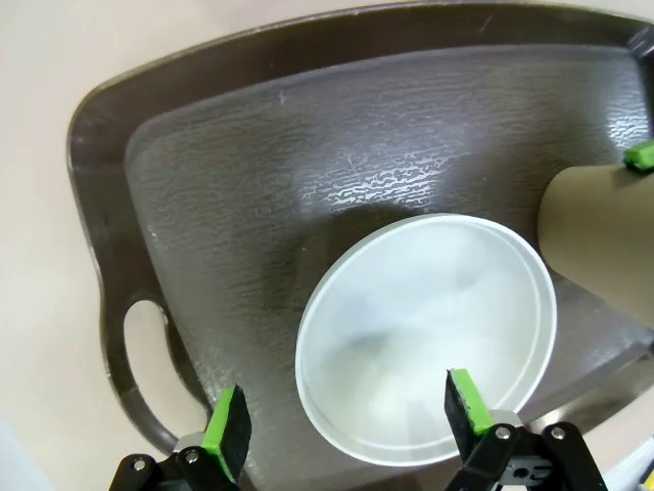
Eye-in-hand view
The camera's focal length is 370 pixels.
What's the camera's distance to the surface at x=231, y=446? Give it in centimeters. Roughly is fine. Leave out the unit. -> 10
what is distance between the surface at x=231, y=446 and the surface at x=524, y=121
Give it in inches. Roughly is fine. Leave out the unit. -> 9
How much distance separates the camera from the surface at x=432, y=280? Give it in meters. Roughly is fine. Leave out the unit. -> 0.18
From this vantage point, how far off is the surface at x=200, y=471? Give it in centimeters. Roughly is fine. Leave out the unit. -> 8
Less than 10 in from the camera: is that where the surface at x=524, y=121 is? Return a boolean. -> True
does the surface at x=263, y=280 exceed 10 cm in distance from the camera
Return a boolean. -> True
